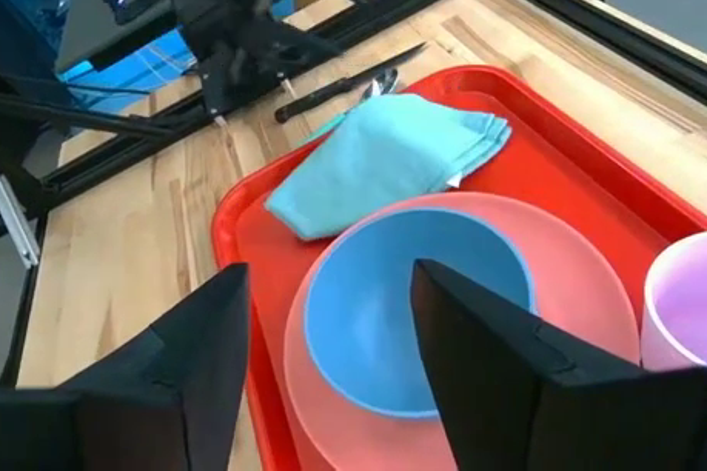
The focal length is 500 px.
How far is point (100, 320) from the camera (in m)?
0.55
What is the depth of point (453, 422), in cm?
8.4
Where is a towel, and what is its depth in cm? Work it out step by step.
Pixel: (407, 142)
Edges: (266, 201), (483, 112)
Apparent size = sqrt((483 - 266)^2 + (201 - 112)^2) = 235 px
Physical size: about 23.0 cm
Distance = focal length * physical size / apparent size = 500 * 23.0 / 235 = 48.9 cm
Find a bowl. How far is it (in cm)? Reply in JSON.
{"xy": [359, 333], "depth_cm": 37.8}
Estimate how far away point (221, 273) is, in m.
0.10
